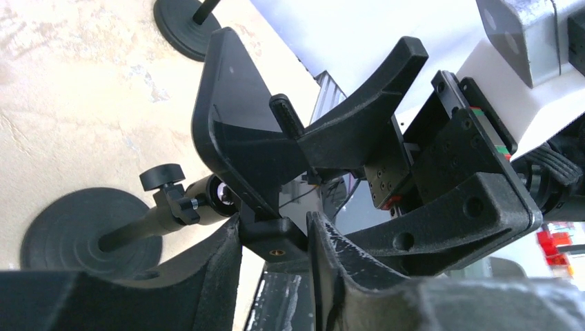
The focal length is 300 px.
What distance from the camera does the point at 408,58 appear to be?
15.5 cm

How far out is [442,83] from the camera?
0.520 feet

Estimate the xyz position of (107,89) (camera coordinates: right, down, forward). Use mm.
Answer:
(-215, -90, 334)

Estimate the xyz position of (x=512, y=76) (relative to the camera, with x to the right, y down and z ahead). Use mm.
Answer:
(91, -39, 123)

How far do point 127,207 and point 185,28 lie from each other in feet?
0.902

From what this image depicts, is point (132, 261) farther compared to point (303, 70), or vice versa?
point (303, 70)

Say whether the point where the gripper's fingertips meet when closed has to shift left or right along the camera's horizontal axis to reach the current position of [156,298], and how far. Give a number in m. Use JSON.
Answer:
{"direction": "left", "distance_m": 0.017}

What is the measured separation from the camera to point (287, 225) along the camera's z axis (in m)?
0.127

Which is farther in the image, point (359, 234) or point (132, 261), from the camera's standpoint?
point (132, 261)

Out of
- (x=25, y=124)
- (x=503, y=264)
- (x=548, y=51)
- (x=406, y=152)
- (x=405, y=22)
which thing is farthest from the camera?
(x=503, y=264)

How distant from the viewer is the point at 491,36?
127mm

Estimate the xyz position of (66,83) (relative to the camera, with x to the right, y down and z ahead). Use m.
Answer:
(-0.239, -0.088, 0.304)

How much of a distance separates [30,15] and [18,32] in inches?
1.00

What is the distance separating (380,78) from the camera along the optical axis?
173 millimetres

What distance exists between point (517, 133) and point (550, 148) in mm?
64

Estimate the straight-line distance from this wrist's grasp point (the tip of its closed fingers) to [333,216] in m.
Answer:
0.435

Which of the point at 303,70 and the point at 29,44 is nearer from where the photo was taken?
the point at 29,44

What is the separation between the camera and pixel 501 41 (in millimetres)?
120

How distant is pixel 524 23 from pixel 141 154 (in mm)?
354

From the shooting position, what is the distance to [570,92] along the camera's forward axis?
108mm

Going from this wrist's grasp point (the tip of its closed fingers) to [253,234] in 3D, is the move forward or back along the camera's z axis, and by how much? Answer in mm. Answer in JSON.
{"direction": "back", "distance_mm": 24}

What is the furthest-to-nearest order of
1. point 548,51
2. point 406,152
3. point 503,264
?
point 503,264 > point 406,152 > point 548,51

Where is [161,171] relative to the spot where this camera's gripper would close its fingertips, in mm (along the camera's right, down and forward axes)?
(-89, -23, 64)

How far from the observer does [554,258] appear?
7.196 ft

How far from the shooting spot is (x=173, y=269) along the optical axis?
0.081 meters

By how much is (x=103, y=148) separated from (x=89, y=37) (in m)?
0.136

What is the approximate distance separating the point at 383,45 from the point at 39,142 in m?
0.652
